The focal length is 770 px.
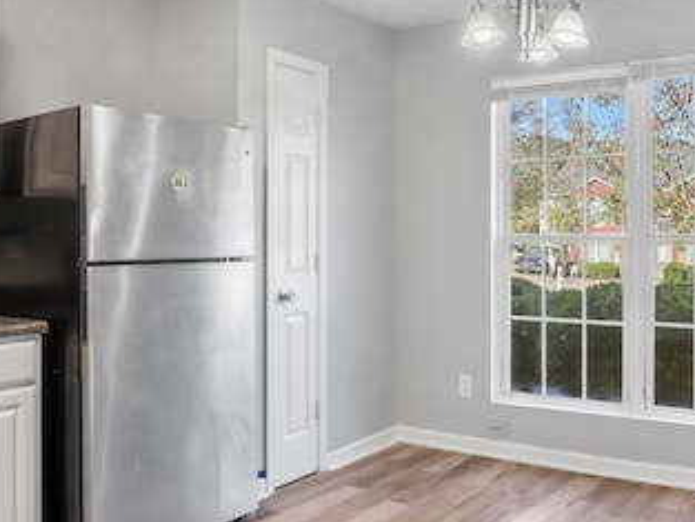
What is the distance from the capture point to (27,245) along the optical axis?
10.4ft

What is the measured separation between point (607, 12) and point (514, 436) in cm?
236

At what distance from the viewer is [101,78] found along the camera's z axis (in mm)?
3865

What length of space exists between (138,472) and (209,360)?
1.66 feet

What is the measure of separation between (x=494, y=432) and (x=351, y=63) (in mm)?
2246

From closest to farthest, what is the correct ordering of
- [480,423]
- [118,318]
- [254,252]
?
[118,318]
[254,252]
[480,423]

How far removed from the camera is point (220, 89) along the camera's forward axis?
3.78m

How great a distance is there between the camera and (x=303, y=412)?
13.3ft

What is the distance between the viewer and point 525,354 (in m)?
4.30

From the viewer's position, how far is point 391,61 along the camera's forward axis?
469 cm

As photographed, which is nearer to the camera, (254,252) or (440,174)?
(254,252)

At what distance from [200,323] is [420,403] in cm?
182

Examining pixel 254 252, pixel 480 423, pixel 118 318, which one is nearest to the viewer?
pixel 118 318

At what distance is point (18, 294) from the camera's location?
10.6ft

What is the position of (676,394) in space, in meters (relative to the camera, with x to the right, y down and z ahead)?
(1.68, 0.68, 3.73)

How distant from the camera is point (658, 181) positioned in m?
3.75

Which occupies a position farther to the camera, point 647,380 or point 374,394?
point 374,394

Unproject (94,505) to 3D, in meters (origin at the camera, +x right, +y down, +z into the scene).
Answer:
(-0.90, 0.88, 2.93)

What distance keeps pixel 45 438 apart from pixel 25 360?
14.2 inches

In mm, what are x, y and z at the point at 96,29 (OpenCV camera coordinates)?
(-1159, -1088, 3846)

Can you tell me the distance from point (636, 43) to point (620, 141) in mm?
499

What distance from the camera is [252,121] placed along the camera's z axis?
378 cm

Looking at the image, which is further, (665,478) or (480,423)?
(480,423)
